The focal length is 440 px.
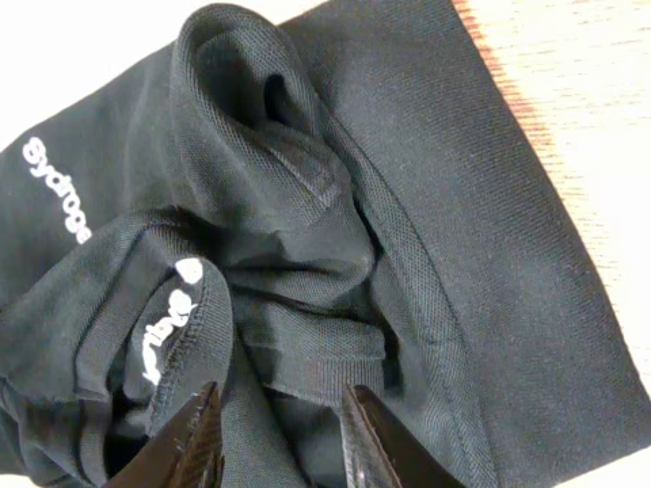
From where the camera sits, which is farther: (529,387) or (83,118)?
(83,118)

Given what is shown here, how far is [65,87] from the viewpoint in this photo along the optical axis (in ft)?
0.68

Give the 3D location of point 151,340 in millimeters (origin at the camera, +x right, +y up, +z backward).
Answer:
(-63, -35, -154)

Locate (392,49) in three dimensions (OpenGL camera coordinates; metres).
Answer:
(0.021, 0.062, -0.141)

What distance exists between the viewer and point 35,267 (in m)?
0.20

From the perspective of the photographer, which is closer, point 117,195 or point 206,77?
point 206,77

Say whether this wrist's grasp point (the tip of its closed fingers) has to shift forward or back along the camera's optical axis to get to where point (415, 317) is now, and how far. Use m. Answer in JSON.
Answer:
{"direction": "forward", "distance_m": 0.038}

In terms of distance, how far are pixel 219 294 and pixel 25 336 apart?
93 mm

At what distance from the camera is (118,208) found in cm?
18.4

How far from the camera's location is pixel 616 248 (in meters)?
0.15

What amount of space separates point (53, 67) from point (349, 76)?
0.16 meters

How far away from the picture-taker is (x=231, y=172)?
0.13 m

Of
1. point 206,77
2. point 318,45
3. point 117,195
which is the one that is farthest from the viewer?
point 117,195

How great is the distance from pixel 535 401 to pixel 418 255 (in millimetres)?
56

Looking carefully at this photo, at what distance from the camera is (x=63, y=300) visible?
0.16 meters

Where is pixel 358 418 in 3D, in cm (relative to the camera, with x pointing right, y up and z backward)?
(0.6, -3.2, -8.2)

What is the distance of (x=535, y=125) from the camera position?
150 mm

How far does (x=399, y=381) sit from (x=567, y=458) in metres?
0.05

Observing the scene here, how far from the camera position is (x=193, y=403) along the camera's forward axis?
0.256 feet

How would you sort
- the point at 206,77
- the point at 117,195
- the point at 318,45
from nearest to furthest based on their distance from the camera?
the point at 206,77, the point at 318,45, the point at 117,195

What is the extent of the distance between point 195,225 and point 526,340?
11.2 cm

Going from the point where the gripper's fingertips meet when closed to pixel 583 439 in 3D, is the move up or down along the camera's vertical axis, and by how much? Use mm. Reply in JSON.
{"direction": "down", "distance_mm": 23}

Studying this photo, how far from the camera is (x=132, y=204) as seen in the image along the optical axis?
175mm

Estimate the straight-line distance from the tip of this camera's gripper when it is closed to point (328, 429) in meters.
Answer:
0.07

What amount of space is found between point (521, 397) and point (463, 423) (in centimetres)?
1.9

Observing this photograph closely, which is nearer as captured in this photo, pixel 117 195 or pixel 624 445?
pixel 624 445

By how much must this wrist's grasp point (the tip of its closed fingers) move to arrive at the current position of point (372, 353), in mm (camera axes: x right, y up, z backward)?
(22, 0, -48)
